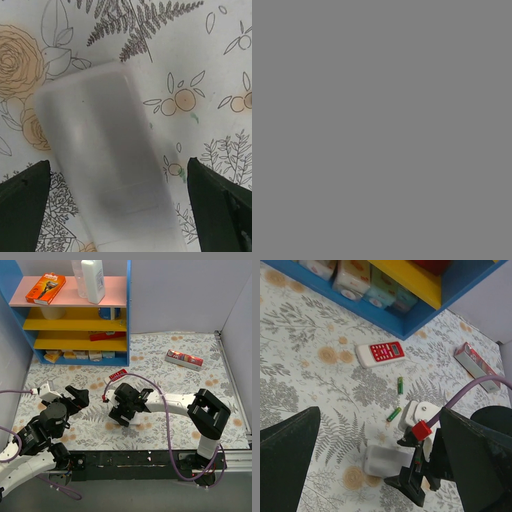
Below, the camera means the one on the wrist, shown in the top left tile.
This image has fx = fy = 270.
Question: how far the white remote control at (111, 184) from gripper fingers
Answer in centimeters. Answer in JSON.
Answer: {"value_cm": 1.0}

